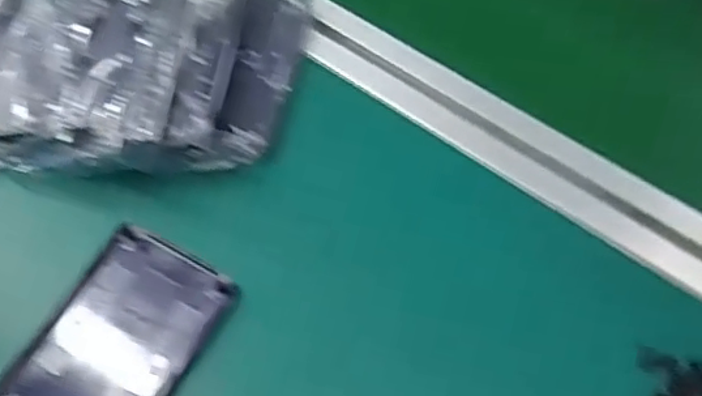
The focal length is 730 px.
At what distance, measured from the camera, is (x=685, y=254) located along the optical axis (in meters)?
0.381

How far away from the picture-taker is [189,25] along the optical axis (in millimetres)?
386

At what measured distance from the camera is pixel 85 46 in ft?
1.215

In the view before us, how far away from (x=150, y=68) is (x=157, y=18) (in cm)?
3.3

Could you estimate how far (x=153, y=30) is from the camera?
0.379 metres

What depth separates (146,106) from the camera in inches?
13.99

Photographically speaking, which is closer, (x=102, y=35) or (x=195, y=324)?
(x=195, y=324)

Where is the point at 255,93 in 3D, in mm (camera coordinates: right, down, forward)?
(-52, -56, 390)

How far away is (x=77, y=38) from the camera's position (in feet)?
1.220

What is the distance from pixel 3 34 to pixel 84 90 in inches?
3.45

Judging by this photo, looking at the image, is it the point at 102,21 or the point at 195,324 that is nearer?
the point at 195,324

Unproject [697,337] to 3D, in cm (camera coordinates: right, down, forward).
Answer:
(15.9, 6.6, 36.1)

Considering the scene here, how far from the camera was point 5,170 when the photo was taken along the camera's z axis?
1.234ft

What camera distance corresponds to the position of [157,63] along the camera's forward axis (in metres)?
0.370

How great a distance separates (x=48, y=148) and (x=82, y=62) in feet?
0.160

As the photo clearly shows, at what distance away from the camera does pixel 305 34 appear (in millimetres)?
427

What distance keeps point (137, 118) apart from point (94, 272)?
79 mm

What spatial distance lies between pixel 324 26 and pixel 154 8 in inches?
3.95

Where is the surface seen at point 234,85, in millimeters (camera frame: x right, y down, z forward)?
(-62, -59, 383)
